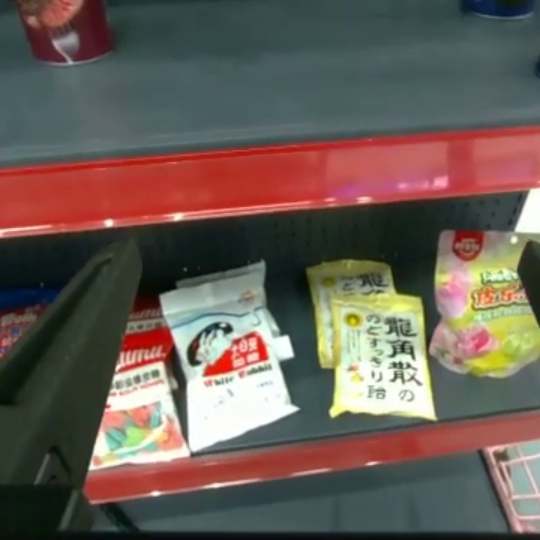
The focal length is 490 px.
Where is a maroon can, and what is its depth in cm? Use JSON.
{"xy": [65, 23], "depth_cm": 36.9}
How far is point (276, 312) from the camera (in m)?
0.730
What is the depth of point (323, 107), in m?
0.325
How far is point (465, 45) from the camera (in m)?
0.404
